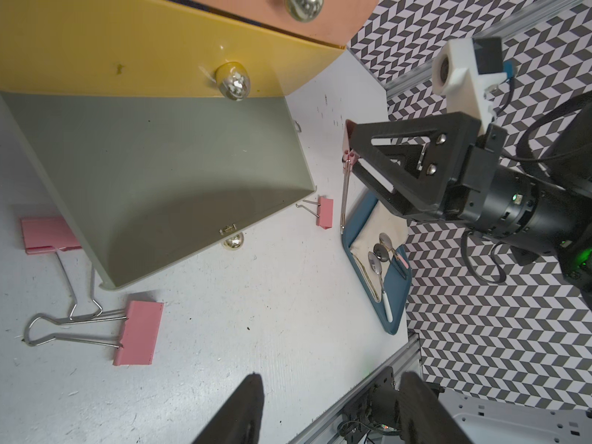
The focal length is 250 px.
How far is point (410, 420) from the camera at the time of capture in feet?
0.227

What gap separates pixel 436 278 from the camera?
27.26 inches

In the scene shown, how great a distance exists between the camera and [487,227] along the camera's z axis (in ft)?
0.644

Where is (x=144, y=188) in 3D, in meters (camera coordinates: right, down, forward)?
(-0.129, -0.026, 0.229)

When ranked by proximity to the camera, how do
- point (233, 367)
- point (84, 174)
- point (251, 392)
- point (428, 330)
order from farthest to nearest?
point (428, 330) → point (233, 367) → point (84, 174) → point (251, 392)

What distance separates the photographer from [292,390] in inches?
14.29

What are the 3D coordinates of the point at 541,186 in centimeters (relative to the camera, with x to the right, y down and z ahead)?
(19.5, -2.7, 18.3)

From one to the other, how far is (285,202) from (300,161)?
0.051 m

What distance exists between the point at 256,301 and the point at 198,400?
119mm

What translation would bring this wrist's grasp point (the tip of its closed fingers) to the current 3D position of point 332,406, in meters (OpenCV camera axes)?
(0.056, 0.250, 0.327)

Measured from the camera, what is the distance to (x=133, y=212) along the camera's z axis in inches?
8.64

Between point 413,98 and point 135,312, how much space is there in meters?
0.832

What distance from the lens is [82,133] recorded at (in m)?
0.201

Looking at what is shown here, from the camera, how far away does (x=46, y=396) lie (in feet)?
0.654

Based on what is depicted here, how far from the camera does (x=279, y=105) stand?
0.284 meters

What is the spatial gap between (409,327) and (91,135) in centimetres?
83.2

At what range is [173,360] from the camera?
262 millimetres

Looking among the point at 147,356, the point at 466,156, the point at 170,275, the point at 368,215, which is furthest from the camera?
the point at 368,215

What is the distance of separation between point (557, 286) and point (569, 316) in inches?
2.62

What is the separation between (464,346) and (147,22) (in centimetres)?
85.0

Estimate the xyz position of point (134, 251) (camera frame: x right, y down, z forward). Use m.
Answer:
(-0.120, 0.022, 0.198)

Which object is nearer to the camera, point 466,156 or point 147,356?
point 466,156

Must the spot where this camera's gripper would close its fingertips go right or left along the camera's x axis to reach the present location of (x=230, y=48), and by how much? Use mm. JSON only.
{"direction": "left", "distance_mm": 48}

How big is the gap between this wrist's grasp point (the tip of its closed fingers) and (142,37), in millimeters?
164

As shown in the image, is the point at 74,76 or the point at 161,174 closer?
the point at 74,76

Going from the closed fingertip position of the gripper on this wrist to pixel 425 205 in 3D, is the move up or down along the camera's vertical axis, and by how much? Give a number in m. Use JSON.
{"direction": "up", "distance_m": 0.068}
